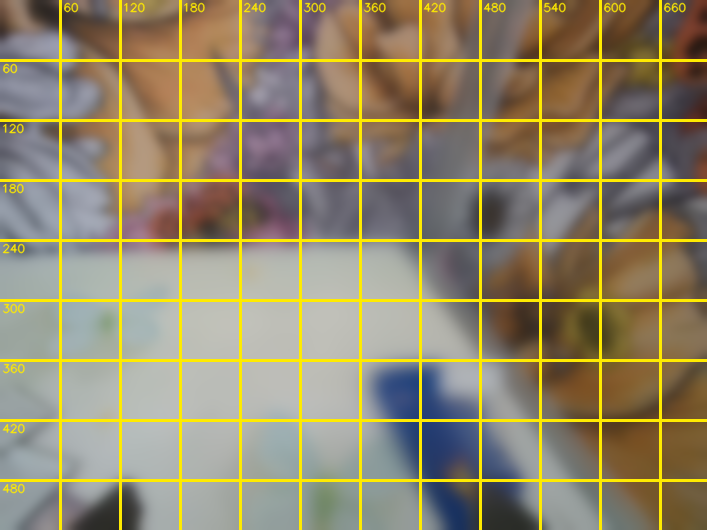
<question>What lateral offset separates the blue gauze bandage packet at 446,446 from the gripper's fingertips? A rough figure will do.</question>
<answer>right: 10 cm</answer>
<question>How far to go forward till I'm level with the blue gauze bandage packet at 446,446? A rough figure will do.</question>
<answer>roughly 11 cm</answer>
